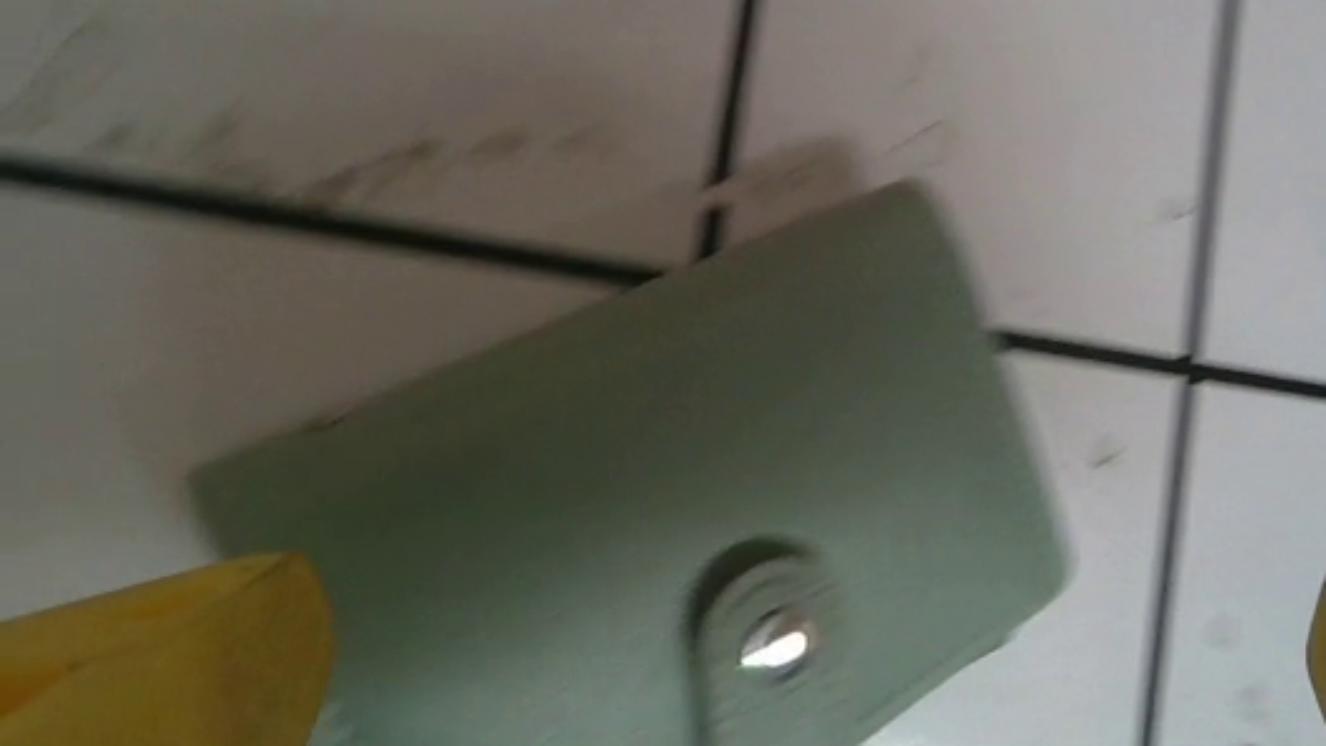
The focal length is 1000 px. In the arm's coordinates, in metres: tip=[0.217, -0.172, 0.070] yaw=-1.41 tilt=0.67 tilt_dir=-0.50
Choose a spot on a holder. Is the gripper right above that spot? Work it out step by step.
Holder: pixel (631, 466)
Where the gripper would land: (676, 516)
Error right in the picture ≈ -0.007 m
Error up in the picture ≈ 0.007 m
Picture right, in the arm's axes = (cos(yaw), sin(yaw)) = (cos(-1.41), sin(-1.41)) = (0.160, -0.987)
Picture up, in the arm's axes = (-sin(yaw), cos(yaw)) = (0.987, 0.160)
Move = error right × picture right + error up × picture up = -0.007 × (0.160, -0.987) + 0.007 × (0.987, 0.160) = (0.006, 0.008) m
New position = tip + move = (0.217, -0.172) + (0.006, 0.008) = (0.223, -0.164) m
Distance to move = √(0.006² + 0.008²) = 0.010 m
Lined up (within 0.02 m)? 0.010 < 0.02, so yes
